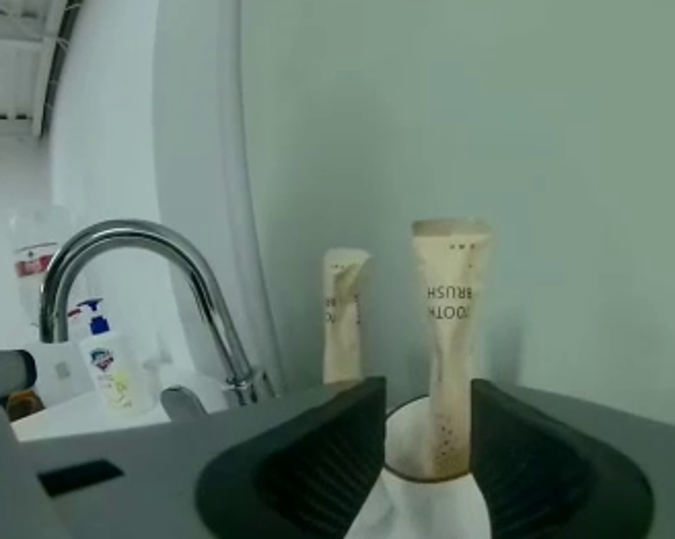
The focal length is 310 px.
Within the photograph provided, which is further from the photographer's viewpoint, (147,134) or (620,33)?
(147,134)

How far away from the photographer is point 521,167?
0.271 meters

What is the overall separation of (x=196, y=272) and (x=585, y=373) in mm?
400

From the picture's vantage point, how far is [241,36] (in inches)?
20.92

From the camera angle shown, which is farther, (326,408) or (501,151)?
(501,151)

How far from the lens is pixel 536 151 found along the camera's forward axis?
25.6 centimetres

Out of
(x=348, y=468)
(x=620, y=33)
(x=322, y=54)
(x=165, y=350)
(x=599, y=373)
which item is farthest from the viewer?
(x=165, y=350)

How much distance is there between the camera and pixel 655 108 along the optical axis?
0.167m

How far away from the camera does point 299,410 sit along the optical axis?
92mm

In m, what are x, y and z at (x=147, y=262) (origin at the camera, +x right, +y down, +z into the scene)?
(-0.346, -0.006, 0.558)

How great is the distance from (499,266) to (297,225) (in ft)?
1.035

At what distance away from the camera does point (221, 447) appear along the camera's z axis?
6.8 cm

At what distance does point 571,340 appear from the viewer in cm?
27.4

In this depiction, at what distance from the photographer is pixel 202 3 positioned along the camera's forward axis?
49.4cm

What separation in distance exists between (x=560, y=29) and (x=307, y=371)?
2.025 ft

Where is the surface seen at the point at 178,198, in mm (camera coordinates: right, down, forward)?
(-264, -108, 502)

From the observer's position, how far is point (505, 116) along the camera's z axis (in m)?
0.269

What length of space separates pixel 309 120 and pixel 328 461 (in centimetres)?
45.9

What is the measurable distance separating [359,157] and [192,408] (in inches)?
13.17

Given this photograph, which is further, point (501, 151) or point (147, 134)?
point (147, 134)

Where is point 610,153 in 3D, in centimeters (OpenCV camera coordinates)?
(25.6, -10.8, 20.8)

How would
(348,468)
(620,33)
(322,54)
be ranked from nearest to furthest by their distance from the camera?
1. (348,468)
2. (620,33)
3. (322,54)

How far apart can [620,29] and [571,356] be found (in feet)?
1.180
